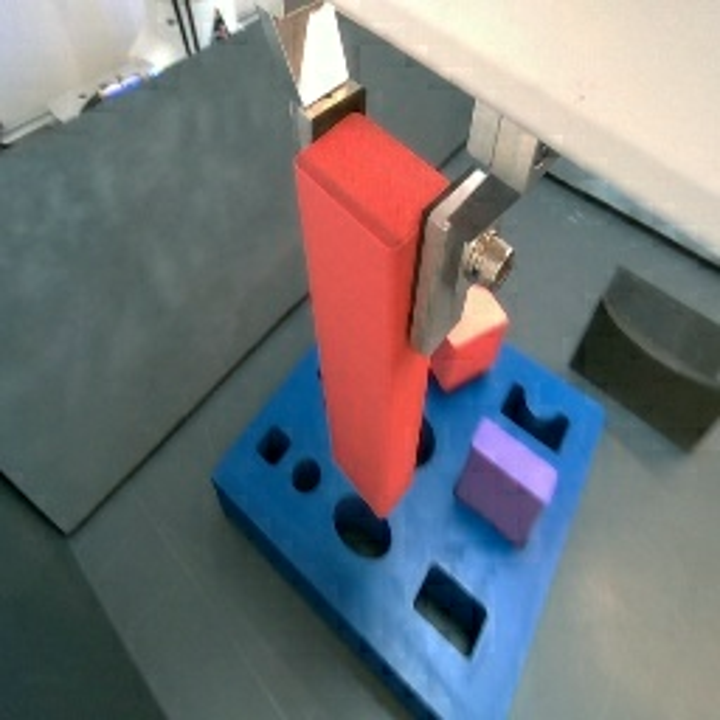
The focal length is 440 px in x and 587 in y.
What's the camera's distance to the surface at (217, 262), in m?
Roughly 0.427 meters from the viewpoint.
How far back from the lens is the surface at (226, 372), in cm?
Looks like 43.1 centimeters.
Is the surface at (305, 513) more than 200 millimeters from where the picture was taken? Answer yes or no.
yes
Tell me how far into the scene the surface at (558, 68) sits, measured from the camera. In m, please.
I'd estimate 0.062 meters.
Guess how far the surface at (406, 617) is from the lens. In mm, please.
Around 283 millimeters.
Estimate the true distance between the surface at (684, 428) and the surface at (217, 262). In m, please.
Looks like 0.449 meters.
